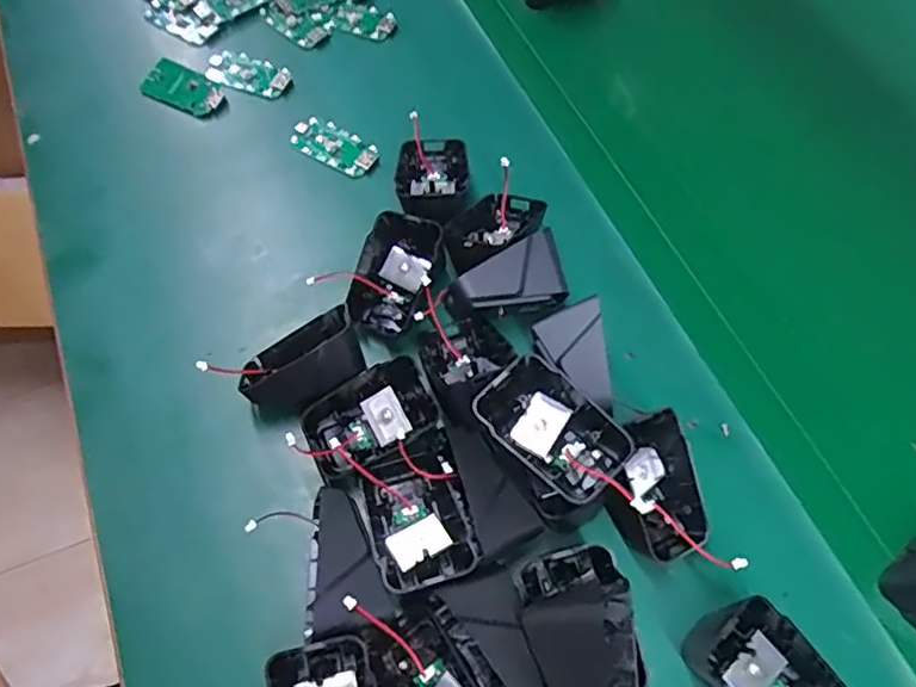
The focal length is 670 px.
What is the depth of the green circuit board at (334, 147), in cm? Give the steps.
Edges: (294, 125), (373, 167)
Actual size ≈ 6.2 cm
Size in the image = √((373 − 294)² + (167 − 125)²) = 89 px
Distance = focal length × actual size / size in the image = 670 × 6.2 / 89 = 46.7 cm
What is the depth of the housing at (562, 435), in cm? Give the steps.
Edges: (500, 372), (616, 477)
Actual size ≈ 7.5 cm
Size in the image = √((616 − 500)² + (477 − 372)²) = 156 px
Distance = focal length × actual size / size in the image = 670 × 7.5 / 156 = 32.2 cm
